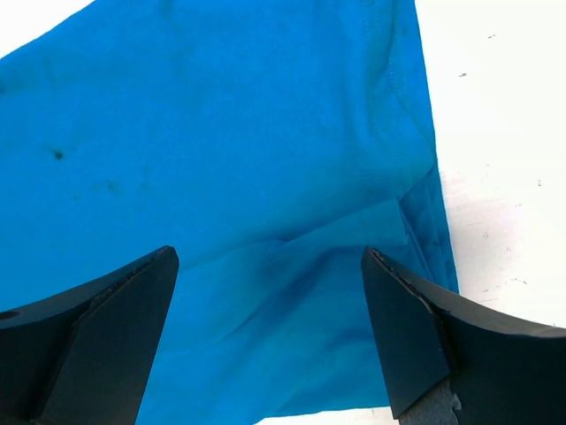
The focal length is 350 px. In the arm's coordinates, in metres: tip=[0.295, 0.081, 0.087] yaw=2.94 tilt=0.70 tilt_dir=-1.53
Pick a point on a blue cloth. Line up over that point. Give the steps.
Blue cloth: pixel (250, 135)
Where the gripper would land: (297, 220)
Offset right in the picture ≈ -0.030 m
Offset up in the picture ≈ 0.053 m
Picture right, in the arm's axes = (cos(yaw), sin(yaw)) = (cos(2.94), sin(2.94)) = (-0.980, 0.200)
Picture up, in the arm's axes = (-sin(yaw), cos(yaw)) = (-0.200, -0.980)
Move = offset right * picture right + offset up * picture up = -0.030 * (-0.980, 0.200) + 0.053 * (-0.200, -0.980) = (0.019, -0.058) m
Target = tip + move = (0.295, 0.081) + (0.019, -0.058) = (0.314, 0.023) m
Length of the move = sqrt(0.019^2 + (-0.058)^2) = 0.061 m
Already lined up (within 0.02 m)? 0.061 >= 0.02, so no
